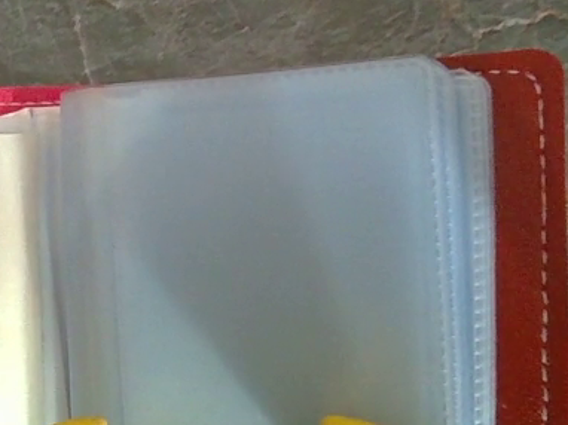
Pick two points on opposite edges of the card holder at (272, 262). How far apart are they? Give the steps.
Real size ≈ 6.9 cm
Edges: (66, 329), (486, 319)
Size in pixels = sqrt((486 - 66)^2 + (329 - 319)^2) = 420 px
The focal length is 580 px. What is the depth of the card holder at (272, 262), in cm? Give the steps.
Distance from the camera = focal length * real size / size in pixels = 580 * 6.9 / 420 = 9.5 cm
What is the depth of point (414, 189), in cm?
8.9
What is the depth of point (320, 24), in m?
0.10
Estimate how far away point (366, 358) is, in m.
0.09
